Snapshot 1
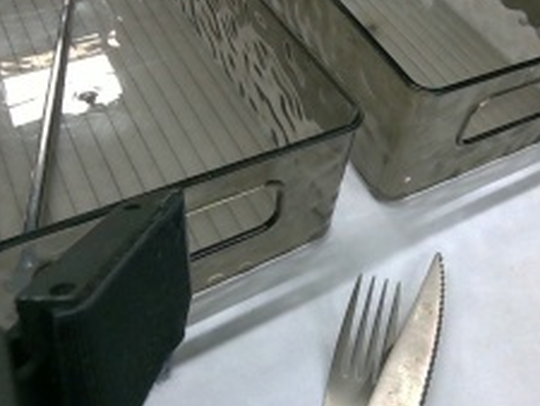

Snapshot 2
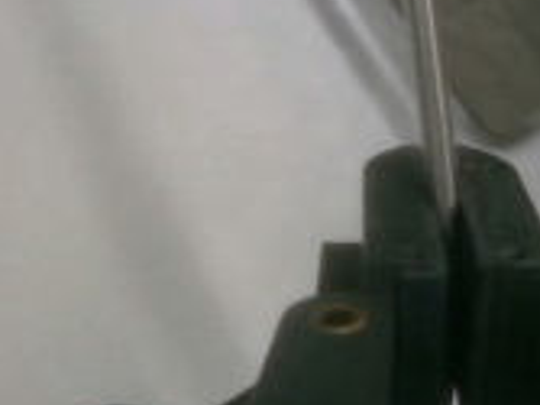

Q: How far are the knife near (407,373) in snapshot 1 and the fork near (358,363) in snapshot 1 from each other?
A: 0.020 metres
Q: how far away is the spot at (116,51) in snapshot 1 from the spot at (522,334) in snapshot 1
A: 0.264 metres
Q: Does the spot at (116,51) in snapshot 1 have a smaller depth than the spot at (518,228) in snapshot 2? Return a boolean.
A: false
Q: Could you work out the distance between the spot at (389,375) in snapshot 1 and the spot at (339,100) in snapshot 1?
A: 0.107 metres
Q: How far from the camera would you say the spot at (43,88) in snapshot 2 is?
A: 0.199 metres
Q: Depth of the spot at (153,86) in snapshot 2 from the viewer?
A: 0.203 metres
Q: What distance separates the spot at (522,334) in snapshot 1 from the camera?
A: 0.217 metres
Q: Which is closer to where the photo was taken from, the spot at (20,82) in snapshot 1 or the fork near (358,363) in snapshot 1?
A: the fork near (358,363) in snapshot 1
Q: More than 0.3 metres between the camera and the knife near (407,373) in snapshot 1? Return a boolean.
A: false
